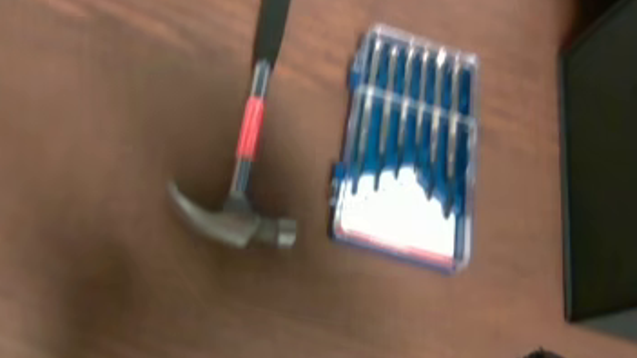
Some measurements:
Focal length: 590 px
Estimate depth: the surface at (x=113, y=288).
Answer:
Approximately 25.7 centimeters.
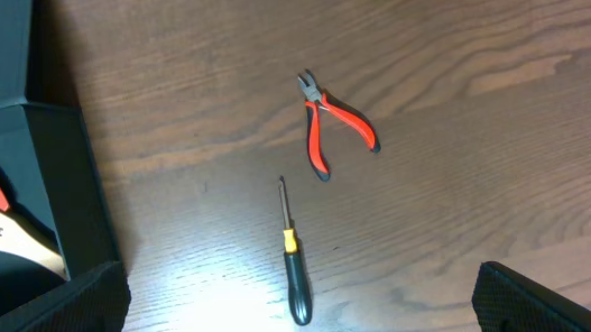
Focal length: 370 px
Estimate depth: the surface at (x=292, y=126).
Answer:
Approximately 37.5 centimeters.
